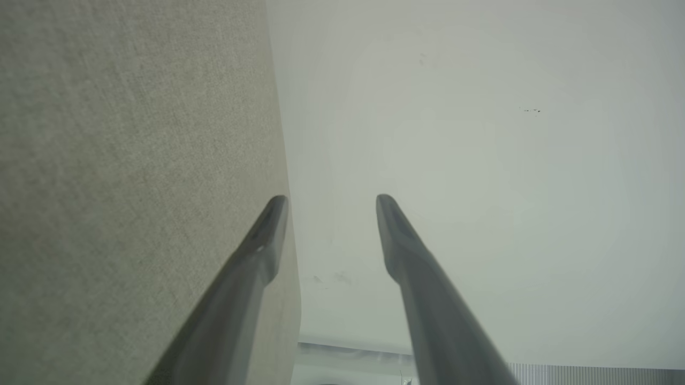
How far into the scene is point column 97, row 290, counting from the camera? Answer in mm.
121 millimeters
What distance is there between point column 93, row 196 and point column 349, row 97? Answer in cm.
51.7 centimeters
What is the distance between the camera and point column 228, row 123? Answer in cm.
22.5 centimeters
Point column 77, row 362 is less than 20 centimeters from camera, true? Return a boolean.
True
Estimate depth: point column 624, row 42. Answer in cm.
46.4 centimeters
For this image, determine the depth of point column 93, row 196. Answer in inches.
4.6 inches
